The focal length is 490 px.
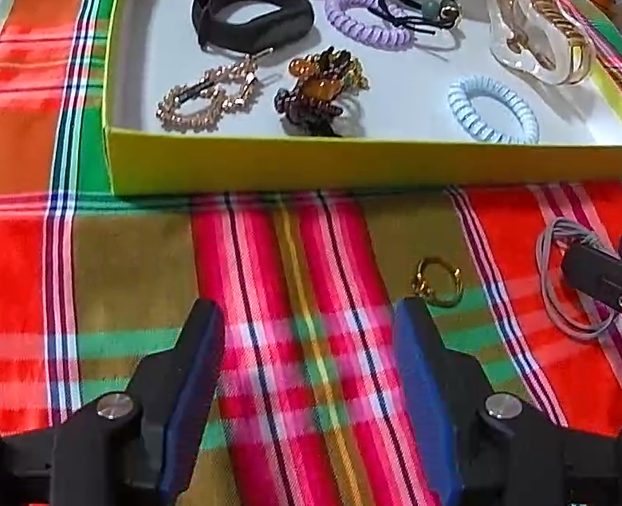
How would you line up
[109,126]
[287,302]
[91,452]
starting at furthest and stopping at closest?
[287,302]
[109,126]
[91,452]

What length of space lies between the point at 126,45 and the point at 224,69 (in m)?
0.048

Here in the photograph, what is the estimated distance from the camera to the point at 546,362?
0.176 meters

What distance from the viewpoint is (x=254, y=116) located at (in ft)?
0.661

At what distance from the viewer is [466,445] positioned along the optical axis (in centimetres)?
7.6

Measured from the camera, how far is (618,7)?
1021 mm

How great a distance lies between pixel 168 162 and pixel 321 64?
0.311 feet

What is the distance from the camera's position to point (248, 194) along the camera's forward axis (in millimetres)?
183

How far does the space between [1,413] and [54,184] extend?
3.36 inches

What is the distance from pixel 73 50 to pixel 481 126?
0.662 ft

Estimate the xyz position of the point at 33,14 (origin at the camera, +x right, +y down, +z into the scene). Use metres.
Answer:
(-0.147, -0.119, 0.204)

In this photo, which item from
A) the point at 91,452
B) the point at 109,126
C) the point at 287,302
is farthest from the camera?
the point at 287,302

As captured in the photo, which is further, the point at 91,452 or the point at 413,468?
the point at 413,468

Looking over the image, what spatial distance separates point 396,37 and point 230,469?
226 mm

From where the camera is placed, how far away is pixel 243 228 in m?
0.174

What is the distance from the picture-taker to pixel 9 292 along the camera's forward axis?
13.9cm

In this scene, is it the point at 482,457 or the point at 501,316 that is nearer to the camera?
the point at 482,457

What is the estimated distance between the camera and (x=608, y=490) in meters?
0.068

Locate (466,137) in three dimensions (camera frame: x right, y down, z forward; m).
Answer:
(0.077, -0.055, 0.228)

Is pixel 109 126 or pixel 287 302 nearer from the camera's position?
pixel 109 126

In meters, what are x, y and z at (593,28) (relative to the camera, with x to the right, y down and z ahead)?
(0.260, -0.194, 0.357)

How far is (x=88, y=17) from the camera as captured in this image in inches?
8.37

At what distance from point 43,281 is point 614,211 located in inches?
10.69
